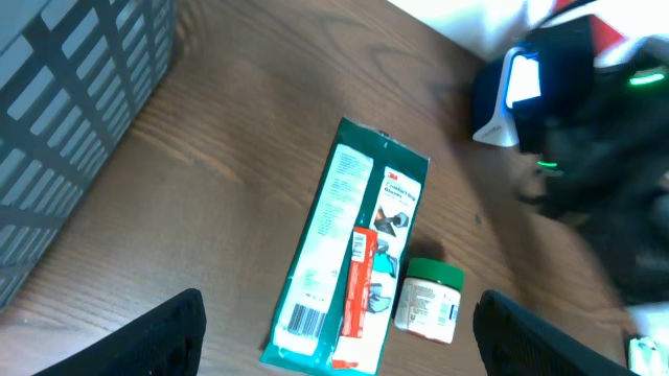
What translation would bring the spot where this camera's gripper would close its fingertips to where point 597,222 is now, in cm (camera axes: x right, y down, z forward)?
(18.2, -0.9, 13.9)

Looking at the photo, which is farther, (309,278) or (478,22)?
(478,22)

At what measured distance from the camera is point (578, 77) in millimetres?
292

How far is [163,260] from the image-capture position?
0.341m

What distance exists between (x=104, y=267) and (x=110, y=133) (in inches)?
5.20

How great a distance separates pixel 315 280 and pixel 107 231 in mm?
215

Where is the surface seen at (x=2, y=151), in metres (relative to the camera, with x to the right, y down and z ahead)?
(-0.165, -0.018, 0.166)

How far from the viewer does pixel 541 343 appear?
0.217 ft

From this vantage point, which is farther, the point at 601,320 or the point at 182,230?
the point at 601,320

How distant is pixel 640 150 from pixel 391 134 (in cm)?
28.2

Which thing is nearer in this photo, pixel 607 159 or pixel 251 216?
pixel 607 159

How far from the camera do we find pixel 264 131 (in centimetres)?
40.6

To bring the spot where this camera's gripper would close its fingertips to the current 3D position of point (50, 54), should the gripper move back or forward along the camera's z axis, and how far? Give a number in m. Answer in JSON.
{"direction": "forward", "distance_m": 0.068}

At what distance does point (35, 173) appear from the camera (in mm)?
203

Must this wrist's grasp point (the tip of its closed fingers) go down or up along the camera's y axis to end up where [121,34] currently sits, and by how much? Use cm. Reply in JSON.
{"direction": "up", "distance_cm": 13.4}

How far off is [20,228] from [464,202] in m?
0.479

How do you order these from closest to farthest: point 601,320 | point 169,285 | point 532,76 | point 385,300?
point 169,285 → point 385,300 → point 532,76 → point 601,320

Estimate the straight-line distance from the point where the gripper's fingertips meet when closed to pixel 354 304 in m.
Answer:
0.304

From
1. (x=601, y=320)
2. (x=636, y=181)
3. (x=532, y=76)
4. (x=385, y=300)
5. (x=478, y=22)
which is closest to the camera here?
(x=636, y=181)

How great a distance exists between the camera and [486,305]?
89 millimetres

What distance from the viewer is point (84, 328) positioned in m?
0.308

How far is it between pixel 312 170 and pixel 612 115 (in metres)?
0.290

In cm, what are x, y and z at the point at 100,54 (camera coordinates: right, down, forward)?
(-14.5, -8.2, 20.7)

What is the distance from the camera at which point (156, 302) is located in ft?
1.090

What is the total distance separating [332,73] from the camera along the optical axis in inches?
17.92

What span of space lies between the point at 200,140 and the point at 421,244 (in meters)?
0.305

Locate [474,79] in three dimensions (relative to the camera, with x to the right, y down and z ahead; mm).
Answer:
(220, -174, 544)
